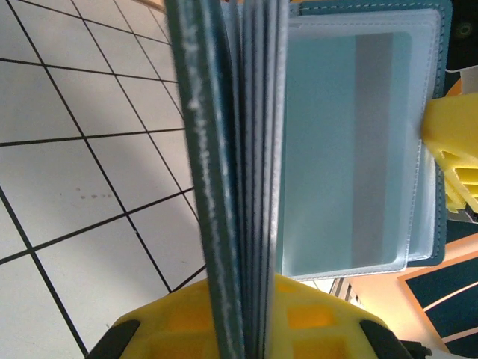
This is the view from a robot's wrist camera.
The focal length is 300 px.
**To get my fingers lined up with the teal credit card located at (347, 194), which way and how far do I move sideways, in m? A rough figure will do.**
right 0.04

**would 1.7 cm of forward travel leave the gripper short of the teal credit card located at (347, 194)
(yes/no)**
yes

